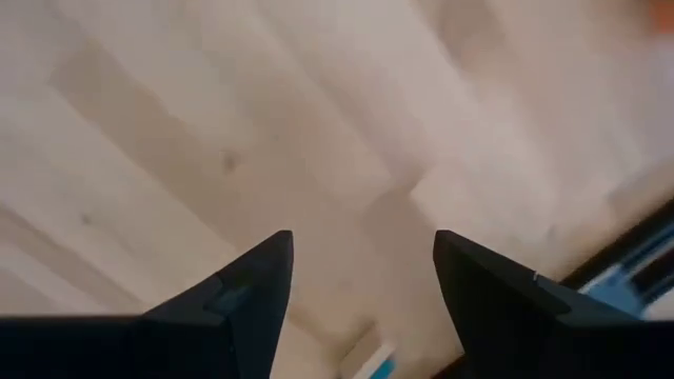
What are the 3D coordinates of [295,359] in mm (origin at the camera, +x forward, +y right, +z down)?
(334, -39, 168)

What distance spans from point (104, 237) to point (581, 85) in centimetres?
41.0

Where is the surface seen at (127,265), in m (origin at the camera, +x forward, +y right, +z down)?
(0.285, -0.174, 0.065)

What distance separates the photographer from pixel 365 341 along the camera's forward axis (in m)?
0.327

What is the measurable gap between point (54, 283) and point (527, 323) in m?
0.351

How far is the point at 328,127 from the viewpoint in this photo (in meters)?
0.267

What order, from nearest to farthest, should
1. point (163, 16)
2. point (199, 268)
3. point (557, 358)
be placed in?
point (557, 358), point (163, 16), point (199, 268)

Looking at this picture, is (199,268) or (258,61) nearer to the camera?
(258,61)

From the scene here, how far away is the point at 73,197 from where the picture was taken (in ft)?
0.861

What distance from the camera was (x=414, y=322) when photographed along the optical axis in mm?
336

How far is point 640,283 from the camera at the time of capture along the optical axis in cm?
33.1

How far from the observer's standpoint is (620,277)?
32.4 cm

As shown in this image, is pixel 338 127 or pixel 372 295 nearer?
pixel 338 127

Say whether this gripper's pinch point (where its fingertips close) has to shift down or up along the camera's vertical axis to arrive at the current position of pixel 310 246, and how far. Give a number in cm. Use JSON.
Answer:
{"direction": "down", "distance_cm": 3.3}

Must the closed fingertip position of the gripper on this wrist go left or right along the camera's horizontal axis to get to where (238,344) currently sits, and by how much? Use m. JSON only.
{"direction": "left", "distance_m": 0.028}

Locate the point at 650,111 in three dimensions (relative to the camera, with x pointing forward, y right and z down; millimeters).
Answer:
(293, 272, -66)

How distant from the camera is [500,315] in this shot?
0.257ft

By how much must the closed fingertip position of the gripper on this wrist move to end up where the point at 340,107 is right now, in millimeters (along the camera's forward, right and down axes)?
(155, -7, -80)

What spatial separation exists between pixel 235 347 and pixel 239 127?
22.0 cm

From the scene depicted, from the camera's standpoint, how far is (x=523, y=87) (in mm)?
275

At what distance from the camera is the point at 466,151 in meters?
0.286

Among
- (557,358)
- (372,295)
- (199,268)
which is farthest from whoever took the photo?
(372,295)

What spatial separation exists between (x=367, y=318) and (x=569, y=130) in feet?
0.809

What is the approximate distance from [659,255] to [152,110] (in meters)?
0.470

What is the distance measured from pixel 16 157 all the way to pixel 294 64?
0.215m

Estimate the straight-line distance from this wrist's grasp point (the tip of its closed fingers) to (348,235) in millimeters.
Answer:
190

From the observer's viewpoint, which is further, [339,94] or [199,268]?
[199,268]
